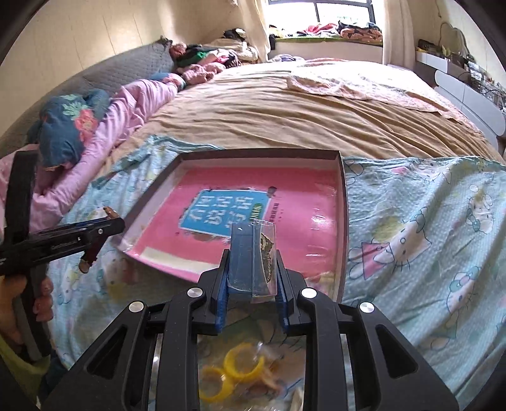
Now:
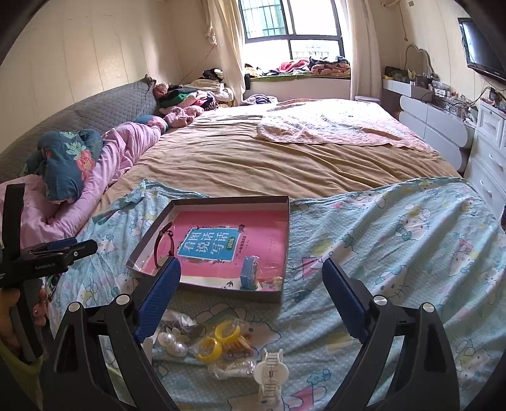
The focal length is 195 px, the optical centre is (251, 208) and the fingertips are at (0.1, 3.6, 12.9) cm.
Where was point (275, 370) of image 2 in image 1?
out of view
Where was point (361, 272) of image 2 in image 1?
[436, 271]
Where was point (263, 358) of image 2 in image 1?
[294, 400]
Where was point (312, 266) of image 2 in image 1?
[378, 259]
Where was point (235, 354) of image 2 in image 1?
[253, 391]
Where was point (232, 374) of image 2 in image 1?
out of view
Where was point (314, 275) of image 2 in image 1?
[380, 274]
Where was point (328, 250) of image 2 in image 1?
[397, 235]
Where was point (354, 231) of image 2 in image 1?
[427, 210]
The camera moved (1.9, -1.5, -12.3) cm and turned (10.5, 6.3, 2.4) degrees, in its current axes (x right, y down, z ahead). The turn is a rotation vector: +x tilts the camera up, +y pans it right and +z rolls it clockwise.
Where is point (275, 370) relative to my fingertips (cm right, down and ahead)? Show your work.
Match in image 1: out of view, so can't triangulate
Depth ≈ 16.2 cm
Right of the camera ≈ 2.8 cm
Down from the camera ≈ 18.5 cm
Offset = (right, down, depth) - fingertips = (2.8, 18.5, 16.2) - (0.1, 3.6, 12.9) = (2.7, 14.9, 3.3) cm
Is that point where the fingertips would close? no
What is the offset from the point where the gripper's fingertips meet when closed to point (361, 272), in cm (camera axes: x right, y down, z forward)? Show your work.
Match in image 1: (436, 271)
Lens distortion: too large to triangulate
Depth ≈ 26.5 cm
Right of the camera ≈ 17.7 cm
Down from the camera ≈ 10.4 cm
Offset = (right, down, depth) - fingertips = (17.7, 10.4, 26.5) - (0.1, 3.6, 12.9) = (17.6, 6.8, 13.6) cm
Is that point where the fingertips would close? no
